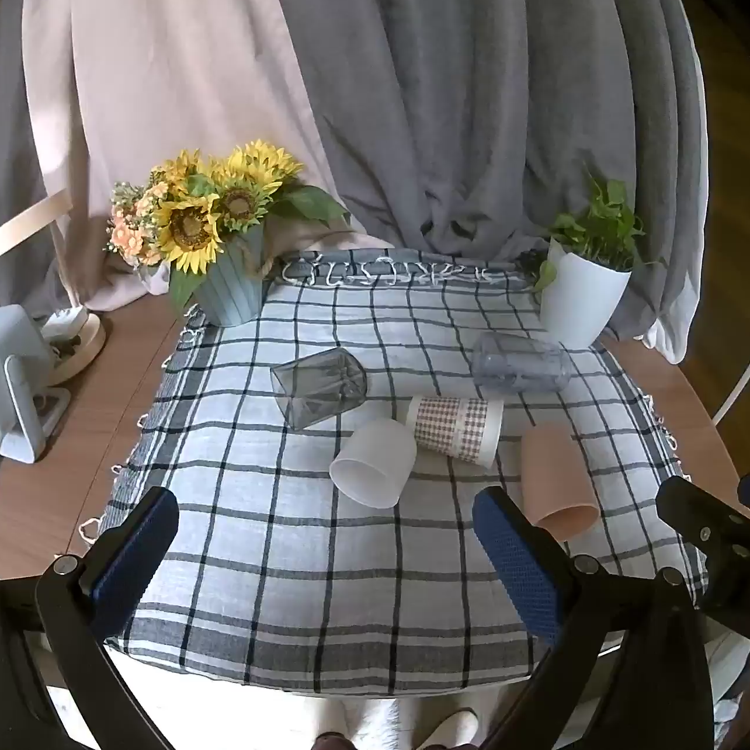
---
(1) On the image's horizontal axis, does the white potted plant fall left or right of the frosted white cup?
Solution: Right
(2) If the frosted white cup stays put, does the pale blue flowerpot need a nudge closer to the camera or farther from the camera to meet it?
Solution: Closer
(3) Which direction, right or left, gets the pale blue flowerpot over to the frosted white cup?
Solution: Right
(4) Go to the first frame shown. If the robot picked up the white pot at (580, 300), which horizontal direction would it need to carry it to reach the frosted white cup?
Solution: Left
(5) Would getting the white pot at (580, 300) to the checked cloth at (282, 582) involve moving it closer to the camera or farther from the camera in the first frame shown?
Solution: Closer
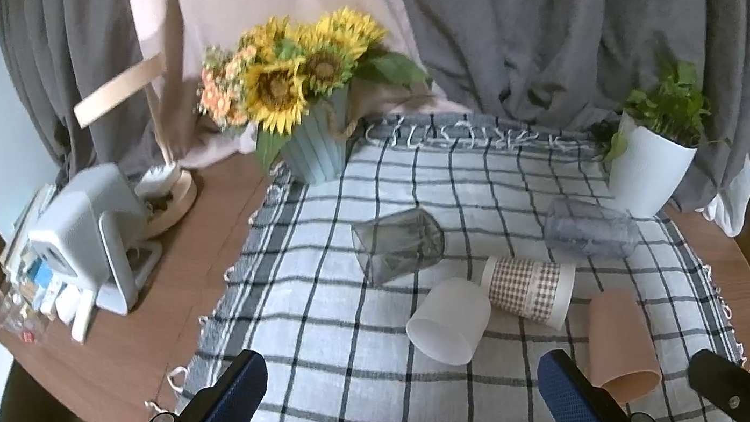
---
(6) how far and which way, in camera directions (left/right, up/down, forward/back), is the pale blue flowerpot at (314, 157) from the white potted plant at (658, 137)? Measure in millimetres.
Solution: Left: 494 millimeters, down: 14 millimeters, forward: 141 millimeters
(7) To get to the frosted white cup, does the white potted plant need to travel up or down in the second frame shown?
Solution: Down
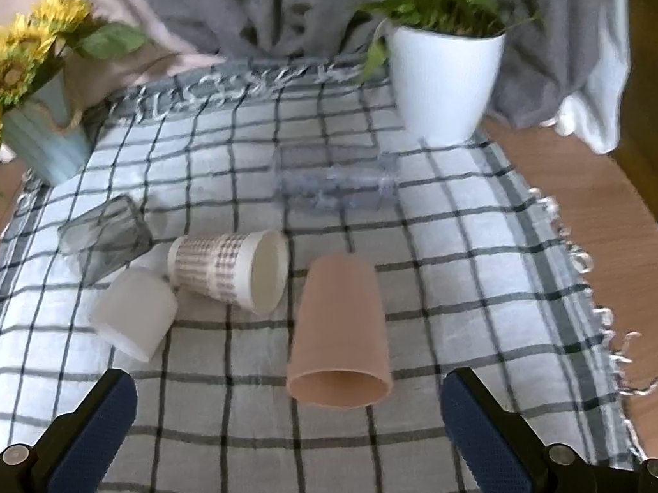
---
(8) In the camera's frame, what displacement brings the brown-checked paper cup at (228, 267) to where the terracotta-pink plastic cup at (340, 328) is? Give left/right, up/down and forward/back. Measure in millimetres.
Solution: Right: 82 millimeters, down: 40 millimeters, back: 49 millimeters
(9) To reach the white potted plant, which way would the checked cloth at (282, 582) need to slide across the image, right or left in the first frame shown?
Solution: Right
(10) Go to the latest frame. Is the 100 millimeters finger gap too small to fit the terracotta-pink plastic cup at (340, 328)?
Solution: No
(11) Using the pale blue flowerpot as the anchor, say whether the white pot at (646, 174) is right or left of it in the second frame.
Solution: Right
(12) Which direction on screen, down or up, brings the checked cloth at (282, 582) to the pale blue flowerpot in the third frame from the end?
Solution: Up
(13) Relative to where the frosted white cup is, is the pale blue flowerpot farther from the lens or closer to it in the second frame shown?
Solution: Farther
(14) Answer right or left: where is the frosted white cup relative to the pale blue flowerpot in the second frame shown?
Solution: Right
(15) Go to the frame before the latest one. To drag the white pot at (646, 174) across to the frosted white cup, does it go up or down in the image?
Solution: Down
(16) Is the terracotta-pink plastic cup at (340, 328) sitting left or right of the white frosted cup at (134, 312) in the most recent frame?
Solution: Right
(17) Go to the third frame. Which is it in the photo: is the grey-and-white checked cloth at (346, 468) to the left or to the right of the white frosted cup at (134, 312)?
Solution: Right
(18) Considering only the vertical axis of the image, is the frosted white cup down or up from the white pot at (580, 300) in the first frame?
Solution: Down
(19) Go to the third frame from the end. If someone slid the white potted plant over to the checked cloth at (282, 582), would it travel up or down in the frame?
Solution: Down
